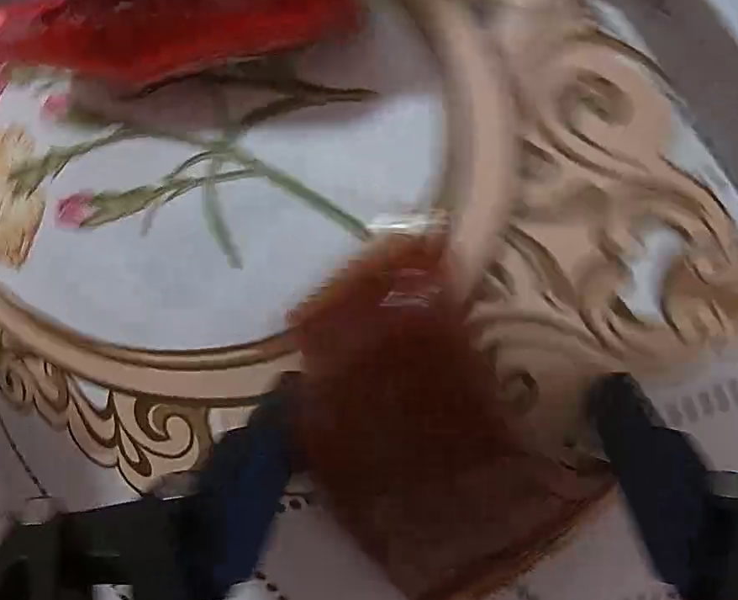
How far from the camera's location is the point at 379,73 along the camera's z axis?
121 mm

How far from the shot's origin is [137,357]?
13.5cm

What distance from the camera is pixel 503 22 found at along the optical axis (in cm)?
11.5

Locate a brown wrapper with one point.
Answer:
(431, 434)

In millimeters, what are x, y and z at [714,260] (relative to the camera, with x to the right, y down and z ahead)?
(86, -8, 109)

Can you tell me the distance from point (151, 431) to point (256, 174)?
0.076m

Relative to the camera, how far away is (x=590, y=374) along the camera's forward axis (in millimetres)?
115

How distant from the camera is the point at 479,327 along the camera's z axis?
11.8cm

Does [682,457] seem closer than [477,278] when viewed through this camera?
Yes

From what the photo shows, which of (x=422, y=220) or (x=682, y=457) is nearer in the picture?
(x=682, y=457)

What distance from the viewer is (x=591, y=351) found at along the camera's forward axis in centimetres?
11.5

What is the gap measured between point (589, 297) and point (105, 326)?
0.427 ft

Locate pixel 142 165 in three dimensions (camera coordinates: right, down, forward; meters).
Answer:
(-0.065, -0.035, 0.132)

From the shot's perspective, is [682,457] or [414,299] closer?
[682,457]

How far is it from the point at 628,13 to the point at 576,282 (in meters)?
0.075

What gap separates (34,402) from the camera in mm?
143

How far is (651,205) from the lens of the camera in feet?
0.364

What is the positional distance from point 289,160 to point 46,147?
8.8 cm
